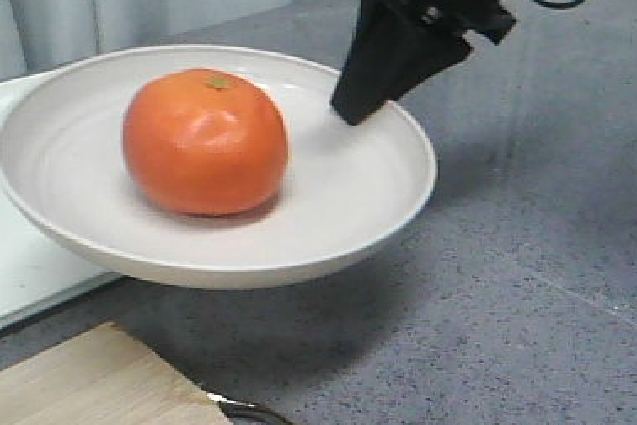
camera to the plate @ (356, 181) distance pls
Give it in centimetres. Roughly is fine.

About 44 cm from the camera.

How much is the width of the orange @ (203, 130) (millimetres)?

75 mm

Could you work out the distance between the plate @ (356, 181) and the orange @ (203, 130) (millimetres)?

Around 90 mm, point to point.

